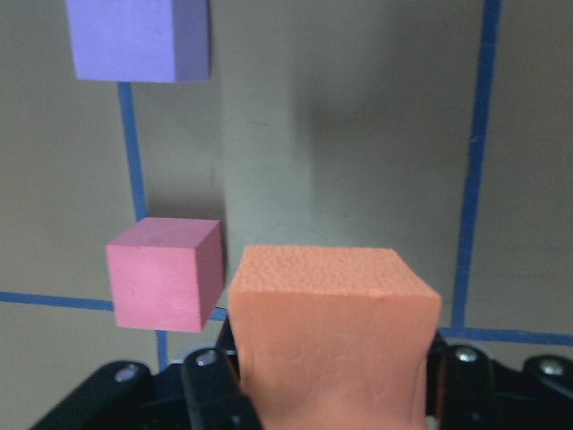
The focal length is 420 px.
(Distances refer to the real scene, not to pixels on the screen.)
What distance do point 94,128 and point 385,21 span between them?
215mm

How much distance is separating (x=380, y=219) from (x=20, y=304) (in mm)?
317

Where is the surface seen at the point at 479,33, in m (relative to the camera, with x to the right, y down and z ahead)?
(0.113, -0.109, 0.253)

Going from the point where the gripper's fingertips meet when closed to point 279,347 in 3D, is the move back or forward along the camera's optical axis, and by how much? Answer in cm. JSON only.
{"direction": "back", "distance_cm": 4.1}

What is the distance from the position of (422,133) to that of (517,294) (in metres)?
0.138

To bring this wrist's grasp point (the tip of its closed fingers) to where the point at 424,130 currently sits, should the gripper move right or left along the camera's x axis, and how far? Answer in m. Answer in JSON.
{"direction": "right", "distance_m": 0.075}

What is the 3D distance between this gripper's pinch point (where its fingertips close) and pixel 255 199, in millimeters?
159

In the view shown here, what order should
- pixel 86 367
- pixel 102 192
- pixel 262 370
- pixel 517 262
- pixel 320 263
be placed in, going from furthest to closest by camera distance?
pixel 86 367, pixel 102 192, pixel 517 262, pixel 320 263, pixel 262 370

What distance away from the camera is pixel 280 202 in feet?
0.996

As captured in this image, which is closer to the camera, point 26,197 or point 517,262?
point 517,262

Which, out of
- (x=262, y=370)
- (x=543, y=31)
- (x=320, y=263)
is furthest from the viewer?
(x=543, y=31)

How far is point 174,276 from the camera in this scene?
26.8cm

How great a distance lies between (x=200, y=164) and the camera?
30.2 cm

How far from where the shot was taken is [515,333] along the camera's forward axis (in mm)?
311

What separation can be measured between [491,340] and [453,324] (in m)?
0.032

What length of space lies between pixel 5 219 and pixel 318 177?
0.258 meters

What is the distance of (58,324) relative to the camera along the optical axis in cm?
36.6

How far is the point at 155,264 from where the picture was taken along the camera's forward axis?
0.267 metres

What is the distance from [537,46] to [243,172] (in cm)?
20.2

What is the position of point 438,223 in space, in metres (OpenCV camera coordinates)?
(0.101, 0.007, 0.293)

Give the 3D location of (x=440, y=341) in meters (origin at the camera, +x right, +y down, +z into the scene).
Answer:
(0.040, 0.035, 0.114)

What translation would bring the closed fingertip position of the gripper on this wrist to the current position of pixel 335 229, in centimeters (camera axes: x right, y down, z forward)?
(1.9, -2.7, 14.6)

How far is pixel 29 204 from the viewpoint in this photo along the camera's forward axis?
332mm

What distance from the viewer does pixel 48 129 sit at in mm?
310

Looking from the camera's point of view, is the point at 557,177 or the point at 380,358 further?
the point at 557,177

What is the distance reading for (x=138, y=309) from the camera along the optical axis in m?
0.278

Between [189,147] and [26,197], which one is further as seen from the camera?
[26,197]
